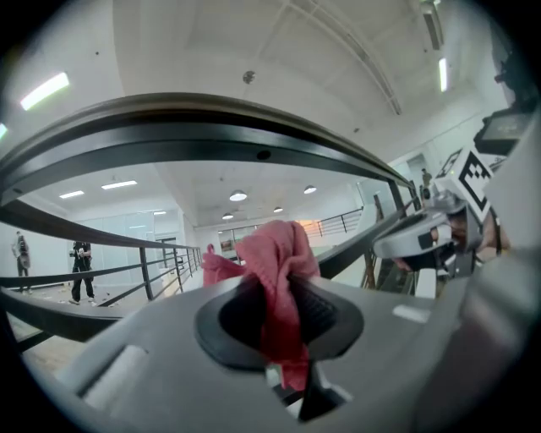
<question>Guess how far the handrail near 211,136 is from the lens.
A: 0.07m B: 0.11m C: 0.19m</question>
<answer>B</answer>
<question>Please give distance of the handrail near 211,136 from point 261,274.
A: 0.08m B: 0.14m C: 0.04m</question>
<answer>B</answer>
<question>Guess how far point 226,149 is from the lens.
A: 0.09m B: 0.13m C: 0.06m</question>
<answer>B</answer>
<question>From the camera, how far is point 319,211?
A: 11.68m B: 6.17m</question>
<answer>B</answer>
<question>In terms of distance from the camera, does point 234,148 exceed point 361,259?
A: No B: Yes</question>
<answer>A</answer>
